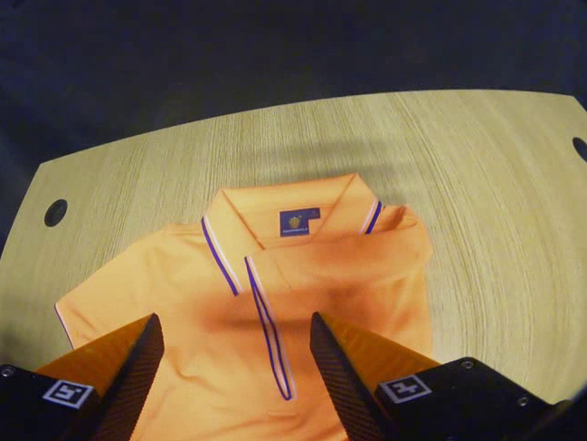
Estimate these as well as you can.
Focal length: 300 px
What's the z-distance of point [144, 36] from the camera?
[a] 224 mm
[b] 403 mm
[a]
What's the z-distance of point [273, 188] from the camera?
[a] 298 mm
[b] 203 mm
[a]
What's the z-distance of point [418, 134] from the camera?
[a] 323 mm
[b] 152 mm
[a]
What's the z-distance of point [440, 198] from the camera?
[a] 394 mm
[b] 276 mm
[b]
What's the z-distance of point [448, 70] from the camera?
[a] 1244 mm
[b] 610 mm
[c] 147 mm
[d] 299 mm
[d]
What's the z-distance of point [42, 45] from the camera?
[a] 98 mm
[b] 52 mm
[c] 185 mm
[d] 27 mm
[c]
